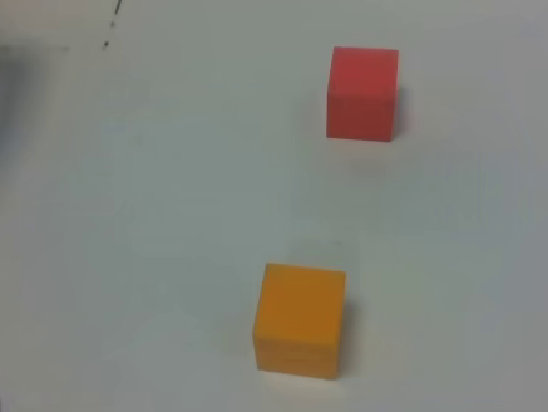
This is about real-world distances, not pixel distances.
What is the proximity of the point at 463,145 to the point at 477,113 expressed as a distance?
0.097ft

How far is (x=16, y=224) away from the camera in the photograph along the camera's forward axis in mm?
433

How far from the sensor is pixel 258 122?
48.6 cm

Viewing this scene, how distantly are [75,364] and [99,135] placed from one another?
15.7 cm

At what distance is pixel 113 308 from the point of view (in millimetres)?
400

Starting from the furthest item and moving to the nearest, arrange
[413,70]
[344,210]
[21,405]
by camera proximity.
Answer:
[413,70], [344,210], [21,405]

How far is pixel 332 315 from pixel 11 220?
7.78 inches

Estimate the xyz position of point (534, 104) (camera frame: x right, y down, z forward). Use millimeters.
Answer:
(167, -65, 496)

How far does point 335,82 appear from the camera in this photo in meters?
0.452

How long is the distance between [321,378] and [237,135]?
171 millimetres

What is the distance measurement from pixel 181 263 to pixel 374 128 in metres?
0.144

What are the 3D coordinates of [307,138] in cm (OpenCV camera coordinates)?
(2.1, -4.2, 47.7)

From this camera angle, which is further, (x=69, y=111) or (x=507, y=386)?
(x=69, y=111)

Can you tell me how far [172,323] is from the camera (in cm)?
39.5

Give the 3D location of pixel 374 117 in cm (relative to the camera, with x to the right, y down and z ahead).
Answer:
(6.0, -5.3, 45.8)

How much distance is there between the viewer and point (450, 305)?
403 mm

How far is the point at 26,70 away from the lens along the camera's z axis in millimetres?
512

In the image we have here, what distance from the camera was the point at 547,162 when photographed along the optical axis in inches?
18.34

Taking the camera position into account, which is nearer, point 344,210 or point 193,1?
point 344,210

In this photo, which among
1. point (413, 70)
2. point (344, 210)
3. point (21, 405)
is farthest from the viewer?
point (413, 70)

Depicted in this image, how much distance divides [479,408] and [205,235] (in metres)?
0.170

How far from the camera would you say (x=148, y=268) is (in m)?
0.416

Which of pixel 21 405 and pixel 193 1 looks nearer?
pixel 21 405
